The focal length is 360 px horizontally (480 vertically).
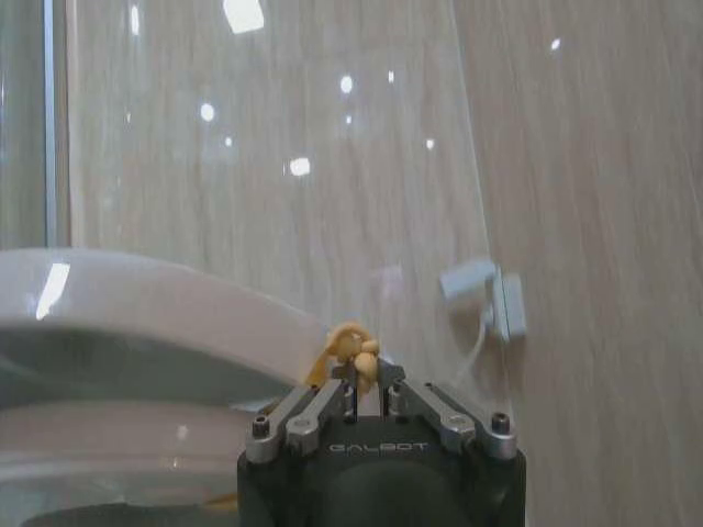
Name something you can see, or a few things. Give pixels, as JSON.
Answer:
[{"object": "lid", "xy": [144, 298]}]

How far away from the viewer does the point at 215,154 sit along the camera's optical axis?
0.878 metres

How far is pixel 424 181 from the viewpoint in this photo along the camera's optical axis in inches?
31.13

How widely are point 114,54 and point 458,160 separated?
0.916 metres

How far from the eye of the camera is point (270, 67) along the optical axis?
2.950 feet

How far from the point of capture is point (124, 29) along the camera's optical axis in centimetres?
94.2

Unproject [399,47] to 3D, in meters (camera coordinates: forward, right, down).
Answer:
(0.860, 0.105, -0.406)

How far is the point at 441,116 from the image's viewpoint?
32.01 inches

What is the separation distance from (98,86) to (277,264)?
2.001ft

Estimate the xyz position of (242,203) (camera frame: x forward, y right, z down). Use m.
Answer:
(0.859, -0.276, -0.121)

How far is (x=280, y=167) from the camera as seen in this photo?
86.0 cm

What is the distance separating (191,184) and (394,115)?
512mm

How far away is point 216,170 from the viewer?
2.861ft

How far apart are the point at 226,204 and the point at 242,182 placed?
0.179 ft

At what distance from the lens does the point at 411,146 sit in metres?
0.814
